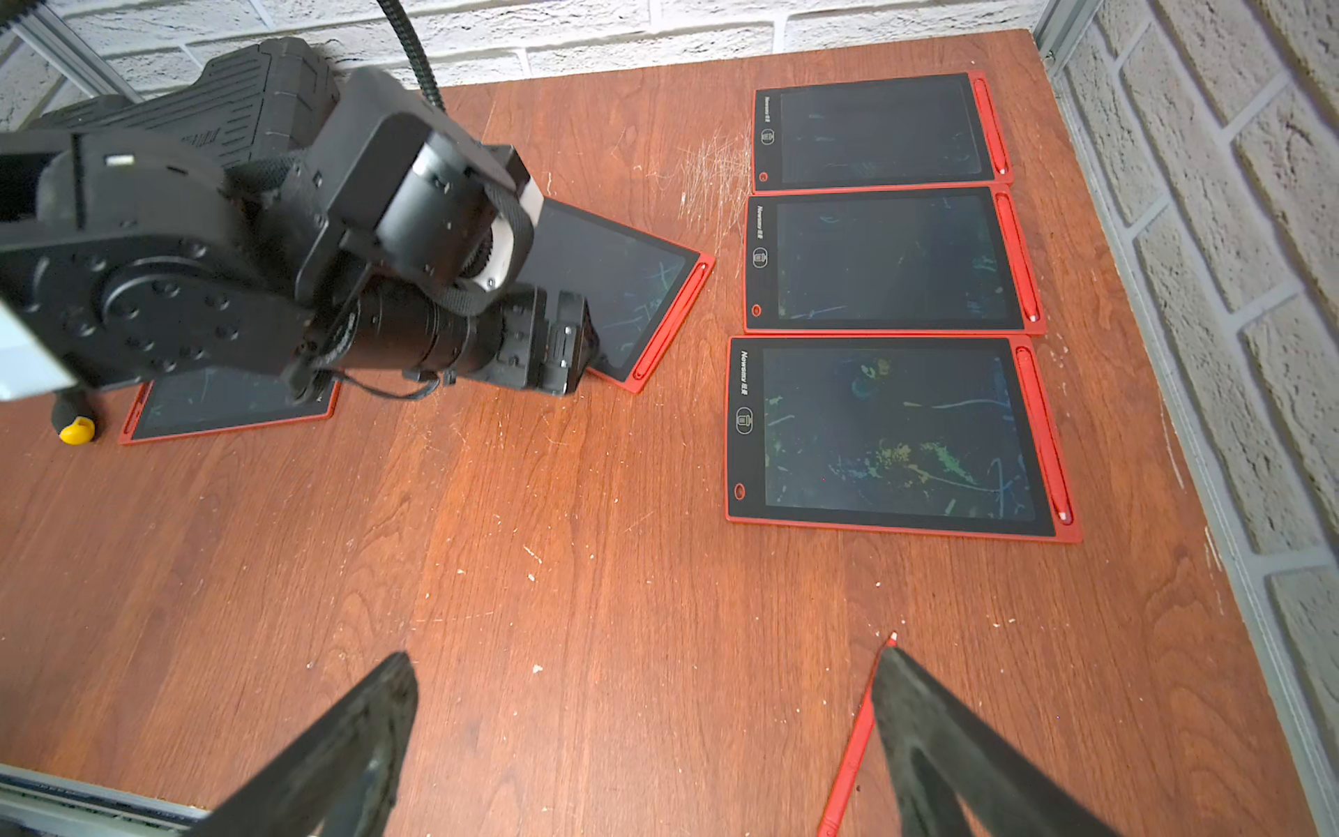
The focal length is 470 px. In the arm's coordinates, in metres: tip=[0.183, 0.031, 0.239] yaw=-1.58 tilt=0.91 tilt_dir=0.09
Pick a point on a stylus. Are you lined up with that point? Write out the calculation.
Stylus: at (848, 771)
Where the gripper would land if lowered vertically: (692, 660)
Error right in the image: about 0.087 m
Error up in the image: about -0.052 m
Image right, in the arm's axes = (cos(yaw), sin(yaw)) = (cos(-1.58), sin(-1.58)) = (-0.009, -1.000)
Image up, in the arm's axes = (-sin(yaw), cos(yaw)) = (1.000, -0.009)
Move = error right * image right + error up * image up = 0.087 * (-0.009, -1.000) + (-0.052) * (1.000, -0.009) = (-0.053, -0.087) m
Goal = tip + move = (0.183, 0.031) + (-0.053, -0.087) = (0.130, -0.056) m
Distance to move = sqrt((-0.053)^2 + (-0.087)^2) = 0.102 m
Lined up (within 0.02 m)? 0.102 >= 0.02, so no
